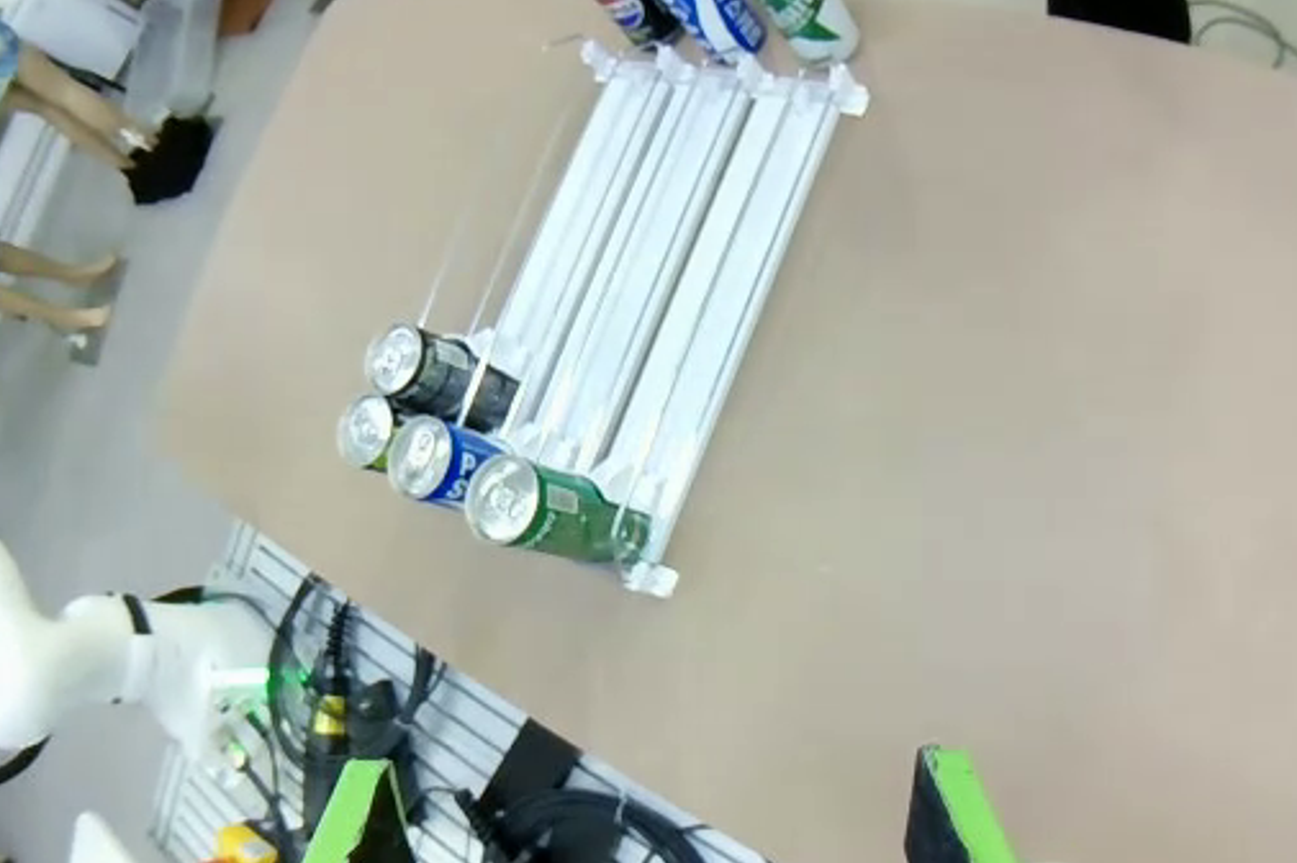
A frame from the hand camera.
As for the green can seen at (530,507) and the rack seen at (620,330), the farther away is the rack.
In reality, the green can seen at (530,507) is 4.6 cm wide.
